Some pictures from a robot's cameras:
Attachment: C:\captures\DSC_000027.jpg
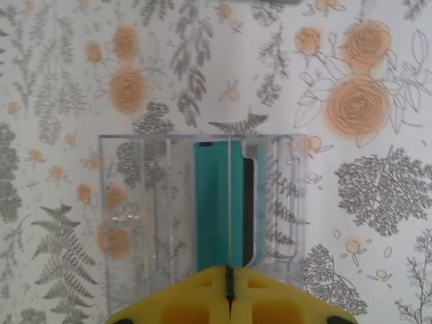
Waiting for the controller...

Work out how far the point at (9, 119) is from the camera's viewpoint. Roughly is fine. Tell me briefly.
Roughly 36 cm from the viewpoint.
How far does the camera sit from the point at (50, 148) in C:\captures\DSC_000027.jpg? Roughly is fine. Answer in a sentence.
The depth is 34 cm.
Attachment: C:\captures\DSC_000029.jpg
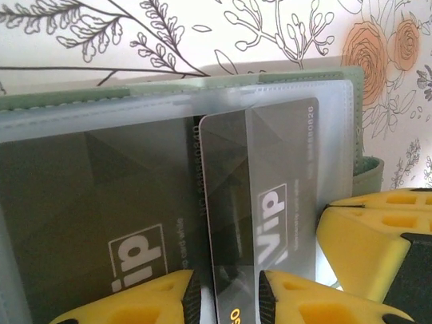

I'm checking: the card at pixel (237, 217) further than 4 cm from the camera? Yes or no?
Yes.
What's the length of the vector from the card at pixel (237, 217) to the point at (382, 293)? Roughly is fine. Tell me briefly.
approx 5 cm
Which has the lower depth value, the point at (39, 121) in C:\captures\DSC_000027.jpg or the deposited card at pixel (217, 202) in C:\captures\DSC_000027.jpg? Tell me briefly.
Should be the deposited card at pixel (217, 202) in C:\captures\DSC_000027.jpg.
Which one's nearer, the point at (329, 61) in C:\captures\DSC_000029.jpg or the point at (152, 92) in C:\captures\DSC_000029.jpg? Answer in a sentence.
The nearer one is the point at (152, 92) in C:\captures\DSC_000029.jpg.
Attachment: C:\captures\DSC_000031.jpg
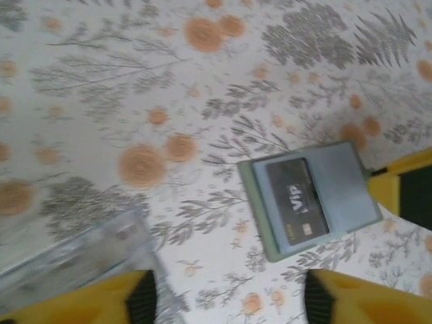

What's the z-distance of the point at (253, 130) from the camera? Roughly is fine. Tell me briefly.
Maybe 34 cm.
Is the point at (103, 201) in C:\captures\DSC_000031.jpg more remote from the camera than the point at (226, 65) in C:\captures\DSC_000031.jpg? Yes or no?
No.
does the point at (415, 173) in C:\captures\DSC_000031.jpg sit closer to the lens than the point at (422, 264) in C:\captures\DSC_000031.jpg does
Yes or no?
Yes.
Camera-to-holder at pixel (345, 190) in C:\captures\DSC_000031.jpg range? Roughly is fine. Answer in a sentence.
It's about 35 cm away.
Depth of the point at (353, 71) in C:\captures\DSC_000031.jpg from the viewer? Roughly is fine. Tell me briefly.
Somewhere near 42 cm.
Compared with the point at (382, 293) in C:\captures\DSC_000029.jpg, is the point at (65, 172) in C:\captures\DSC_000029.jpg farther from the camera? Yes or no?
No.
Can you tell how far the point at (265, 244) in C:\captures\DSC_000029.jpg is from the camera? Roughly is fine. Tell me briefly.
Looks like 11 cm.
